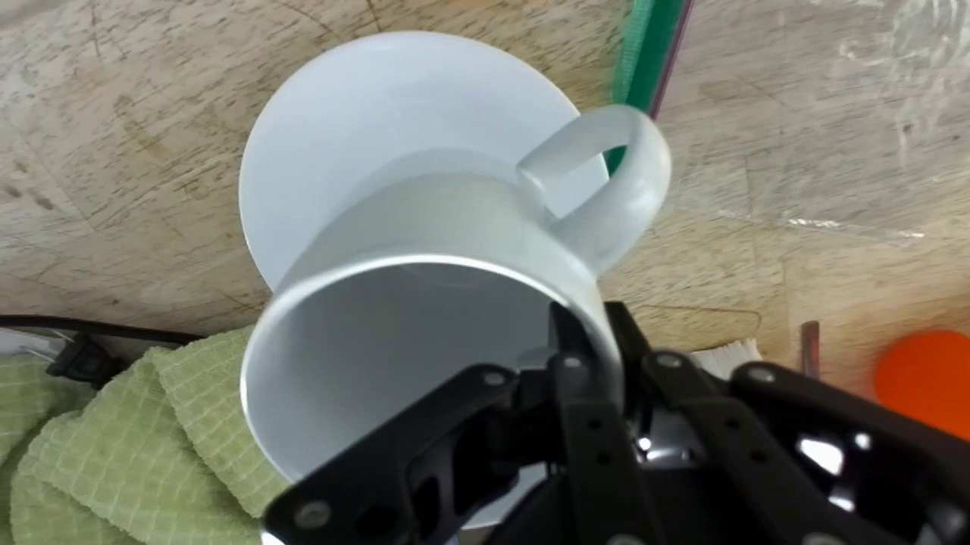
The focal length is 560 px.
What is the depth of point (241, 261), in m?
0.285
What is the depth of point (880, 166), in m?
0.262
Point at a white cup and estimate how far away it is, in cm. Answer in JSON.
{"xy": [422, 284], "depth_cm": 22.9}
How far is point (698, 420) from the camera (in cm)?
9.8
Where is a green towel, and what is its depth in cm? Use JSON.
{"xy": [142, 470], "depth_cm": 29.0}
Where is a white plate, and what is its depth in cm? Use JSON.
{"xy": [405, 93], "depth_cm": 23.1}
